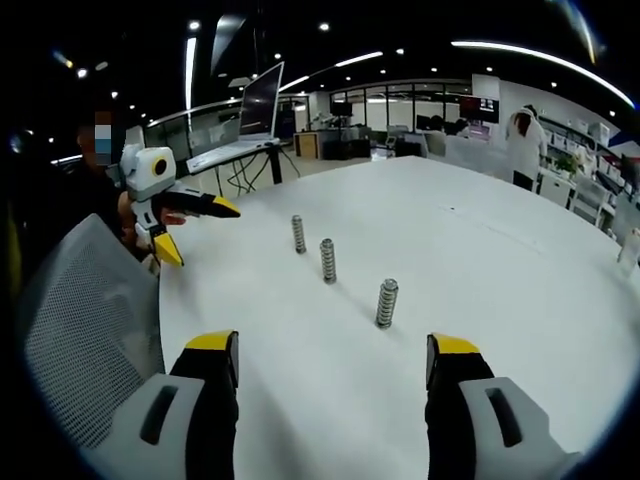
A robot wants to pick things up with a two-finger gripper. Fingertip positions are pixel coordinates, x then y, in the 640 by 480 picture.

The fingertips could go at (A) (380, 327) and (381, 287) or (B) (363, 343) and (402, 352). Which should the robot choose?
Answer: A

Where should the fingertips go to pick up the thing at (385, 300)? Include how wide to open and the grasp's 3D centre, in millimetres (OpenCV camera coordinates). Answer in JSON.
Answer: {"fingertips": [[359, 304], [412, 306]], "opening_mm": 52, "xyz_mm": [55, 58, 188]}

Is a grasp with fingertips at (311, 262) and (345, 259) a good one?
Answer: Yes

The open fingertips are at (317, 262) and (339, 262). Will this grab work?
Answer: Yes

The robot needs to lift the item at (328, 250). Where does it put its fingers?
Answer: [[303, 262], [353, 261]]

